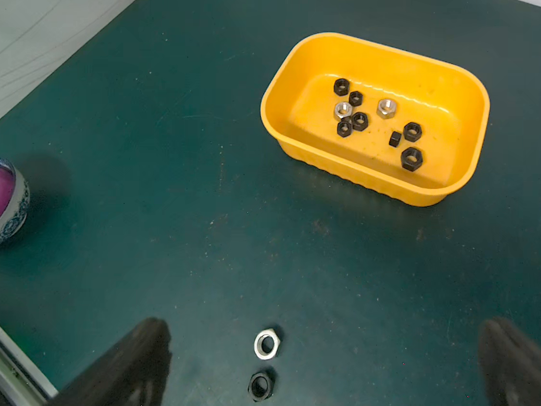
Input: With the black nut at (411,130) fixed, is moving the gripper to the right what it would take to align them?
[A] Yes
[B] No
Output: [A]
Input: The gripper won't move. Which way, right or left in this image, does the silver nut at (386,110) have to travel to get in line with it?
[A] left
[B] right
Output: [A]
Input: What lateral direction in this image must the shallow yellow box at (440,96) travel to become aligned with the gripper?
[A] right
[B] left
Output: [B]
